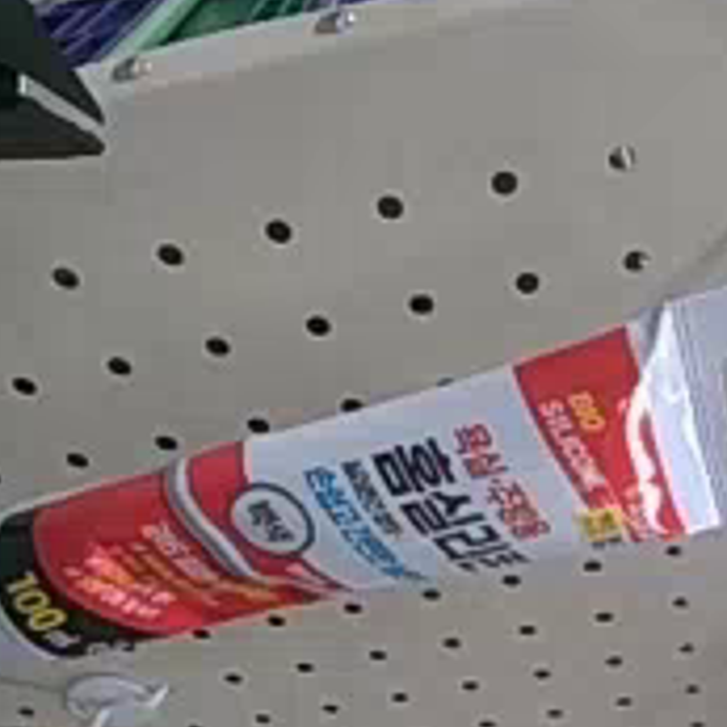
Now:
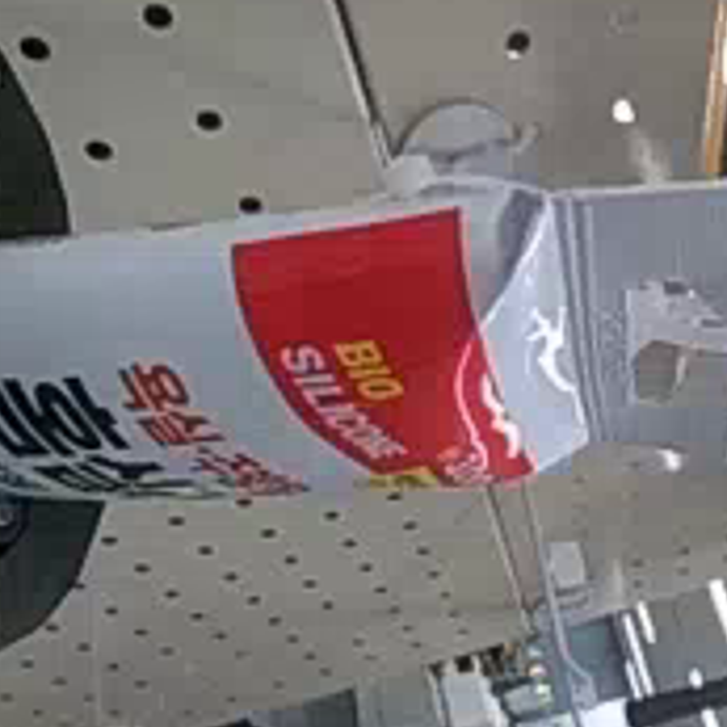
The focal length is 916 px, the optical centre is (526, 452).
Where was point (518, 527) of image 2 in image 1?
out of view
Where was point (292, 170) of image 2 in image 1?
[723, 583]
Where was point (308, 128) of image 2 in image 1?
out of view
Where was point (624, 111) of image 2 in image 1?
out of view
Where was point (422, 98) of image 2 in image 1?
out of view
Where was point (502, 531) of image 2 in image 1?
out of view
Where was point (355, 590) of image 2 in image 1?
out of view
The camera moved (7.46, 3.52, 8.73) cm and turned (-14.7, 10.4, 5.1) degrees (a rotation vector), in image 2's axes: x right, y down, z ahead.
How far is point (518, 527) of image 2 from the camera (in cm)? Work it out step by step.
Same point in image 1: out of view, so can't triangulate
Depth by eye ≈ 45.9 cm
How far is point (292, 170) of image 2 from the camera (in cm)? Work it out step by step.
Same point in image 1: (723, 583)
Lens distortion: small
Corrected for the turn = (723, 583) rotated by (14.7, -10.4, -5.1) degrees = (553, 336)
Shift in x = 553 − 292 = 261 px
Pixels from centre = 553 − 526 = 27 px
Depth = (focal length × move right − pixels from centre × move ahead) / shift = (916 × 7.46 − 27 × 8.73) / 261 = (6833.36 − 235.71) / 261 = 6597.65 / 261 = 25.3 cm
